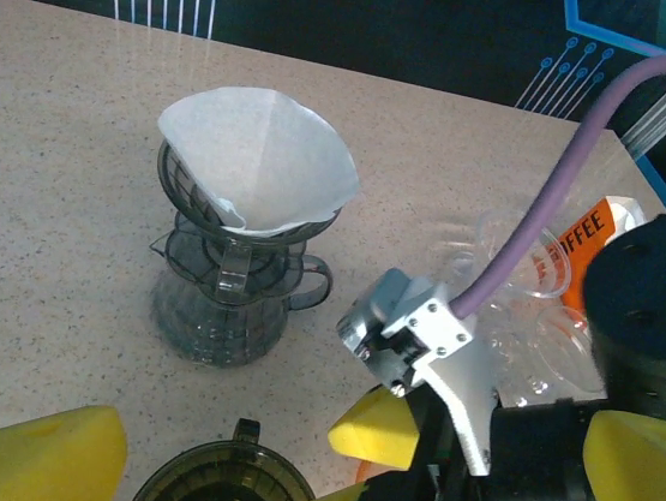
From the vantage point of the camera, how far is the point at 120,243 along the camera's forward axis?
0.408 m

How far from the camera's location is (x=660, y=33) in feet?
2.317

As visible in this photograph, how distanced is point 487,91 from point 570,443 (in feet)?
2.277

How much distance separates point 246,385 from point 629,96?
819 mm

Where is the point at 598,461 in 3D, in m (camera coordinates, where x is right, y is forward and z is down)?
(0.051, 0.086, 0.041)

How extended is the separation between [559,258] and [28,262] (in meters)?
0.479

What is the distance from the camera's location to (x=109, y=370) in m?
0.344

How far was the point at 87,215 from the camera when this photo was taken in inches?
16.32

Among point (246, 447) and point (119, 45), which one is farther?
point (119, 45)

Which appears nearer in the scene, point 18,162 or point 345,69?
point 18,162

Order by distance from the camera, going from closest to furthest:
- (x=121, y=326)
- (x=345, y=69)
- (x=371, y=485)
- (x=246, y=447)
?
(x=371, y=485) < (x=246, y=447) < (x=121, y=326) < (x=345, y=69)

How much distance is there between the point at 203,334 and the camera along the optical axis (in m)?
0.338

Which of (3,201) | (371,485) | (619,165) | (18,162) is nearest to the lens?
(371,485)

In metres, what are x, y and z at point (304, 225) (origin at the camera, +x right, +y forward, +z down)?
(-0.016, 0.257, -0.014)

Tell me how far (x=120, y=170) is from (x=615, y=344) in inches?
17.65

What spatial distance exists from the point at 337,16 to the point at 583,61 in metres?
0.407

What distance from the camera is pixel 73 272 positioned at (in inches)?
14.97

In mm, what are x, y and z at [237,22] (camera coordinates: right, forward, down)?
(-124, 614, -295)

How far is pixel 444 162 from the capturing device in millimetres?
629

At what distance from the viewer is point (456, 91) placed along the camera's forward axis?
747mm

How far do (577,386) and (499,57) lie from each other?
0.495 metres

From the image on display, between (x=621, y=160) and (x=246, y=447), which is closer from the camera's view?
(x=246, y=447)

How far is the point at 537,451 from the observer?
0.171m
